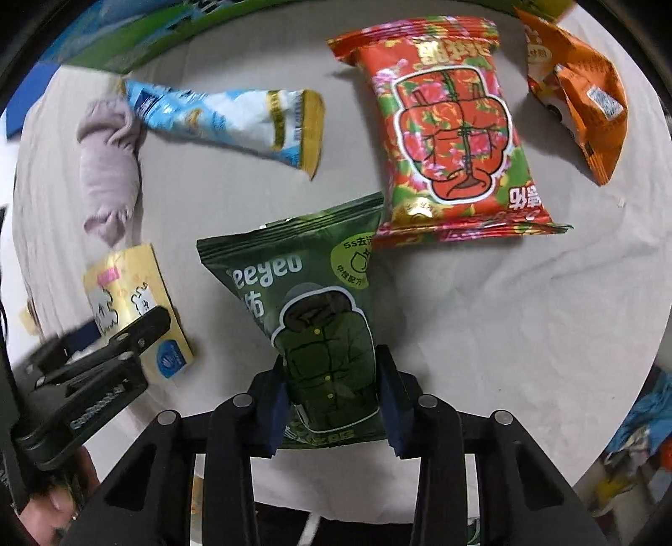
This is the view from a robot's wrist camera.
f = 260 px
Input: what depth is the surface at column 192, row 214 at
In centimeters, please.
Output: 15.8 cm.
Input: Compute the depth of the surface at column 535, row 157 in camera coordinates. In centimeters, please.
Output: 11.2 cm.
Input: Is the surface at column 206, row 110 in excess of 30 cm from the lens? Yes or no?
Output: No.
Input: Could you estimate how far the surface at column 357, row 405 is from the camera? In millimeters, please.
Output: 96 mm.
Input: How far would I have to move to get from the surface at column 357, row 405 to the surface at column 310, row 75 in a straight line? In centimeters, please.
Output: 18.7 cm.
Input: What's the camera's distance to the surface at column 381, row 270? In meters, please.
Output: 0.143 m.
